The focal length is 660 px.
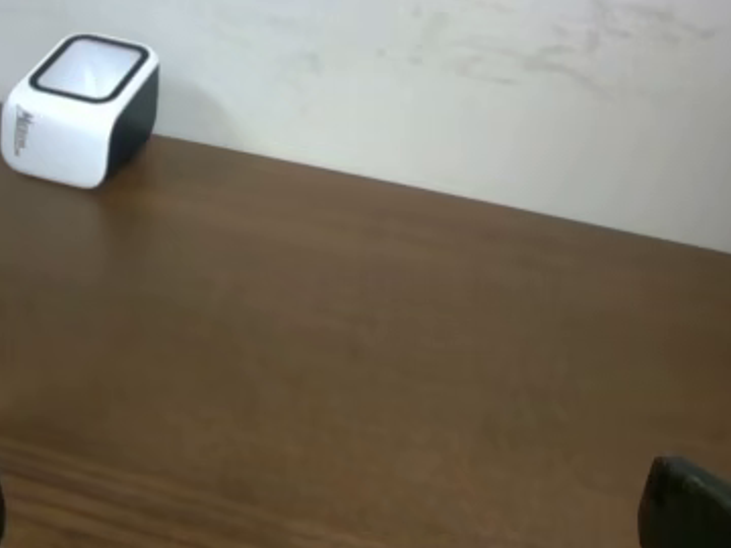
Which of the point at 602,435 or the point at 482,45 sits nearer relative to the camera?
the point at 602,435

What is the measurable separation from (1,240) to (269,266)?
179 millimetres

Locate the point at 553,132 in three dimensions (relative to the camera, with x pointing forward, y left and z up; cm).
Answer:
(59.0, -16.5, 12.5)

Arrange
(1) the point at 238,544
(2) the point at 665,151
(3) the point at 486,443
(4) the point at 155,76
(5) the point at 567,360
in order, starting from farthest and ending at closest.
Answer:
1. (2) the point at 665,151
2. (4) the point at 155,76
3. (5) the point at 567,360
4. (3) the point at 486,443
5. (1) the point at 238,544

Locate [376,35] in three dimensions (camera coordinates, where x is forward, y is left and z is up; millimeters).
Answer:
(559, -9, 205)

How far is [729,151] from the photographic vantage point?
1.916 feet

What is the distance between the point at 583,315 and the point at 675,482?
0.415 metres

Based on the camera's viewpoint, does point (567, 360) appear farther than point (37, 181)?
No

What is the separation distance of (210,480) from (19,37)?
0.493 m

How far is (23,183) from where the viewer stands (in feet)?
1.604

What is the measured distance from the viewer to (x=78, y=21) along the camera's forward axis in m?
0.570

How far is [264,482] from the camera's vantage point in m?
0.303

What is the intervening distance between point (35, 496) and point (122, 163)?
1.056ft

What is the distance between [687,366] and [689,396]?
0.035 metres

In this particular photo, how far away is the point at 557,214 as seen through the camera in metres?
0.628

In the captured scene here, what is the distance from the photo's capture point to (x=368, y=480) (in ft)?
1.043

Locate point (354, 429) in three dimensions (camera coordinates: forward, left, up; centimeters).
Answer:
(34.3, 0.6, -7.9)

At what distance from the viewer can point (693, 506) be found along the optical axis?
0.086 metres

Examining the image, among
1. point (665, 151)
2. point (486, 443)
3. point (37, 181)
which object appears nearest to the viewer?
point (486, 443)

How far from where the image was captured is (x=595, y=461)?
0.361 m

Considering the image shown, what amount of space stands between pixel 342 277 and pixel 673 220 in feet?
1.119

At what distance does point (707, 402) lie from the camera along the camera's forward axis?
0.427 meters

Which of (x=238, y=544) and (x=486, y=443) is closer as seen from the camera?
(x=238, y=544)
